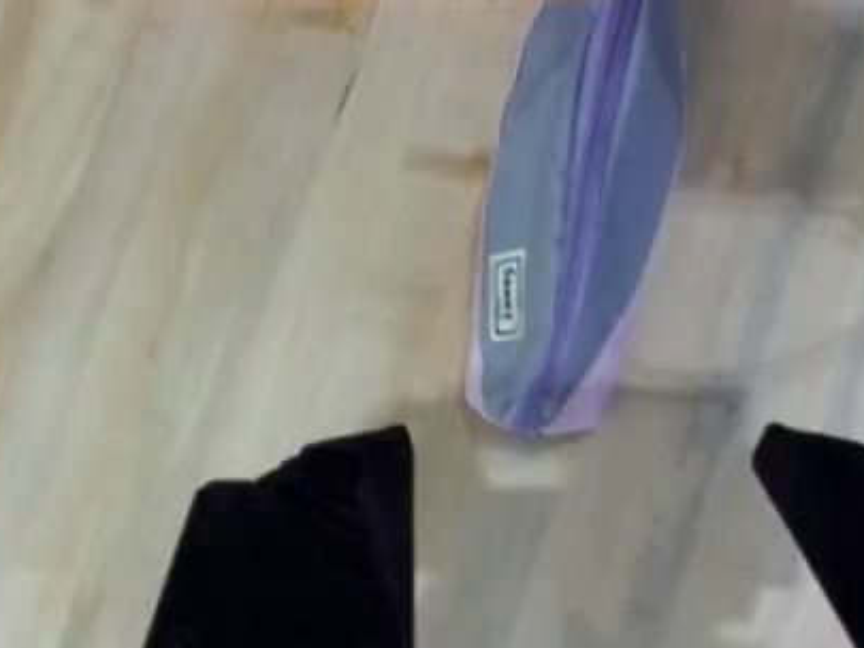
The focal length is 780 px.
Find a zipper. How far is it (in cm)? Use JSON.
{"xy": [611, 35], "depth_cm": 31.6}
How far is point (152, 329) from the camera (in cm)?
43.9
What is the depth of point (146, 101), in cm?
45.2
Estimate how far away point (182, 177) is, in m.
0.444
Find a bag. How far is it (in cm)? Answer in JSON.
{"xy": [592, 131], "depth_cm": 31.0}
